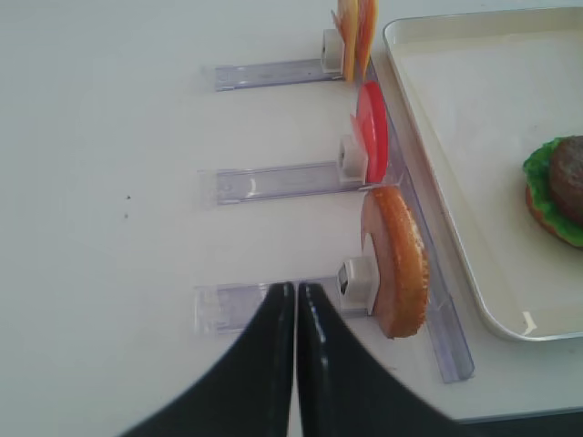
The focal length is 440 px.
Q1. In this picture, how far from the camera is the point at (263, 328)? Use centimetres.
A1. The camera is separated from the point at (263, 328) by 9 cm.

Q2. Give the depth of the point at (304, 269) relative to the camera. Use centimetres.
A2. Along the camera's viewing axis, the point at (304, 269) is 35 cm out.

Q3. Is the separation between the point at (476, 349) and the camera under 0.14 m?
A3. no

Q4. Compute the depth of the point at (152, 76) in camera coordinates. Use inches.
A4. The point at (152, 76) sits 19 in from the camera.

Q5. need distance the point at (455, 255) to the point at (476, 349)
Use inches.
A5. distance from the point at (455, 255) to the point at (476, 349) is roughly 3 in

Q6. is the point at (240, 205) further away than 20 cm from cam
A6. yes

